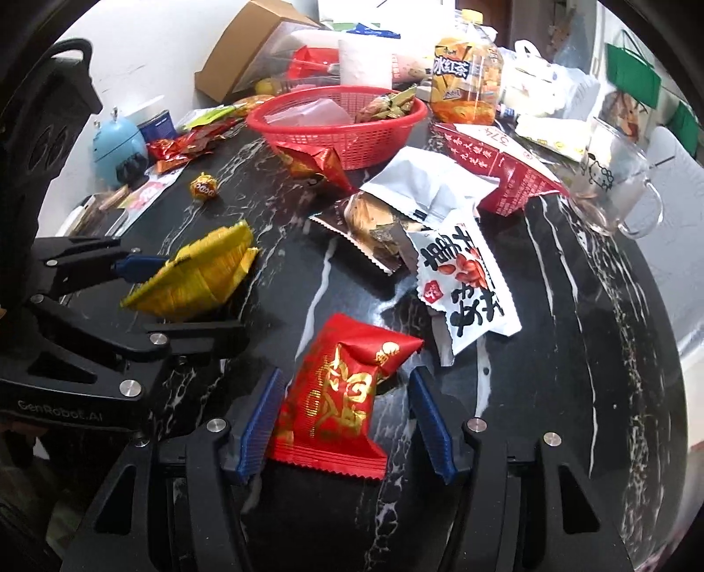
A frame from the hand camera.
Input: Distance from camera: which is greater, the surface at [354, 451] or the surface at [538, 227]?
Output: The surface at [538, 227].
Input: What's the camera's distance to the surface at [511, 171] in cm?
Output: 13.9 cm.
Input: Find the distance between the red packet seen at [339, 391] and the camera. (in cm)
If something is missing from the image, reply null.
Output: 10.0 cm.
